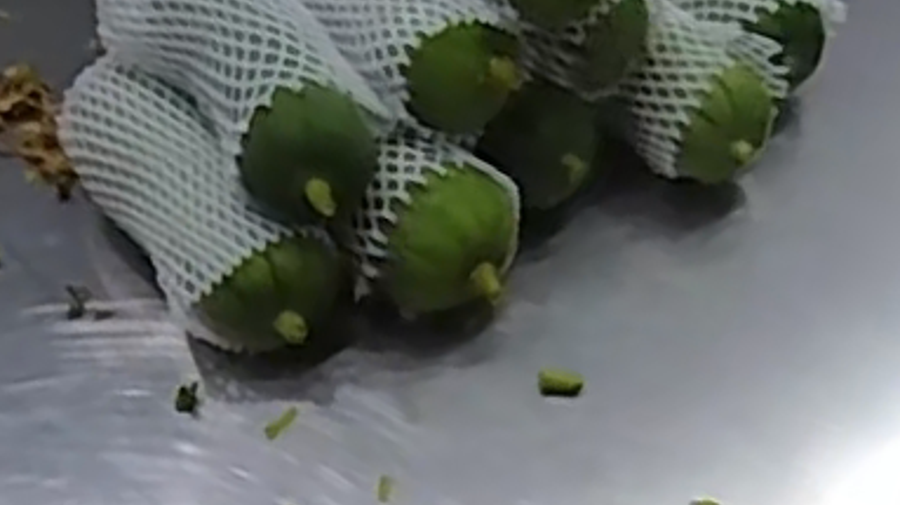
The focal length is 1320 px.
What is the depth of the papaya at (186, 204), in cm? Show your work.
Endpoints: (65, 89), (316, 333)
Physical size ≈ 17.8 cm
Size in the image = √((316 - 65)² + (333 - 89)²) = 350 px
Distance from the camera = focal length · physical size / size in the image = 1320 · 17.8 / 350 = 67.1 cm
